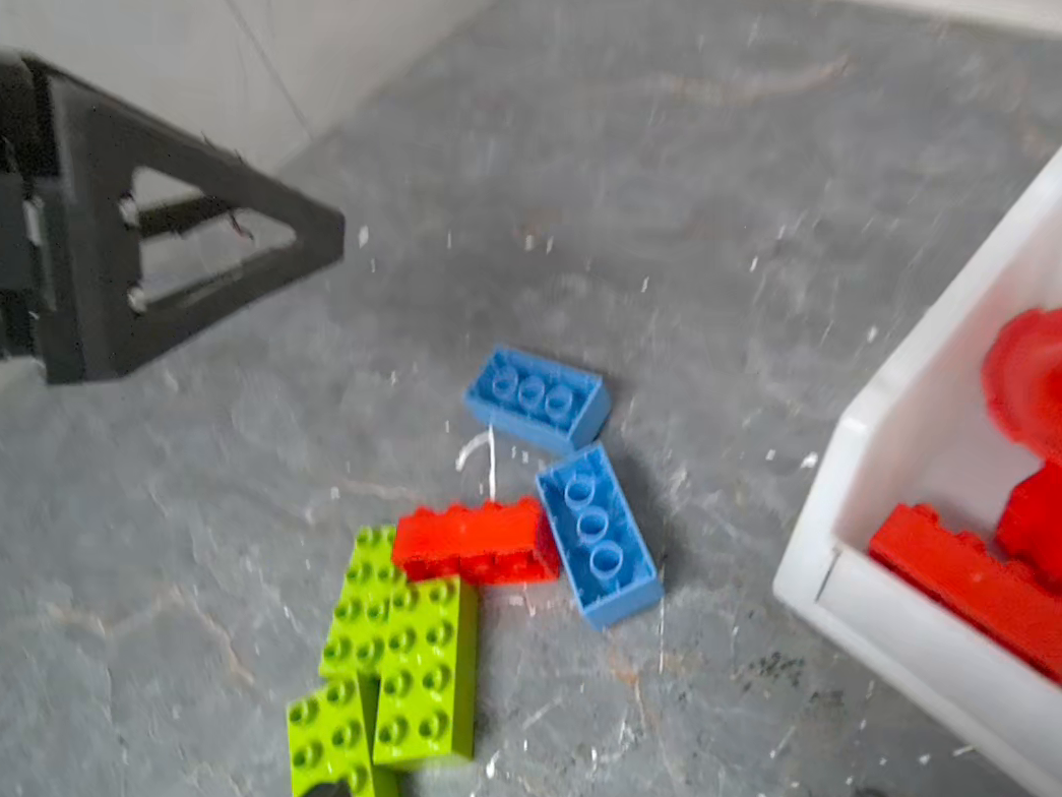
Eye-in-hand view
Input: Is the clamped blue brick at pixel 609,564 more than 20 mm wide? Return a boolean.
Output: true
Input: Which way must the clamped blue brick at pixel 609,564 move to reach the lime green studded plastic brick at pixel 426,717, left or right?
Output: left
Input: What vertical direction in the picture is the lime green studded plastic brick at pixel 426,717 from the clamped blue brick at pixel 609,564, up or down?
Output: down
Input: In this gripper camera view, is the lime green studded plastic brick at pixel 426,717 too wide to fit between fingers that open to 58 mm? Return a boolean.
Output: false
